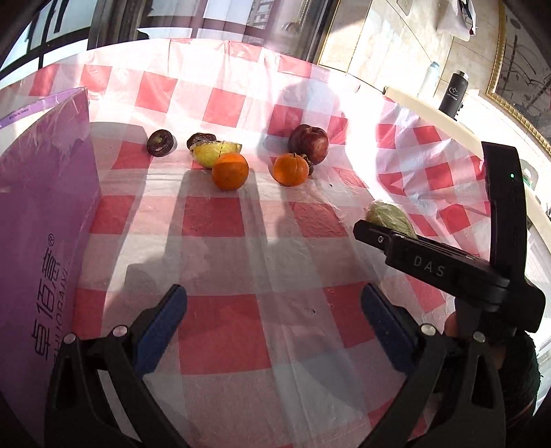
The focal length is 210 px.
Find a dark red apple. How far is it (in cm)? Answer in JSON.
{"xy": [309, 143], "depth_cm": 29.7}
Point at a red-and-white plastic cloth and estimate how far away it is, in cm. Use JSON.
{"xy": [220, 338], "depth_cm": 11.9}
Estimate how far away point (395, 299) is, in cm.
17.5
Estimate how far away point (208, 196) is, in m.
0.21
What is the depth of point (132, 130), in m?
0.23
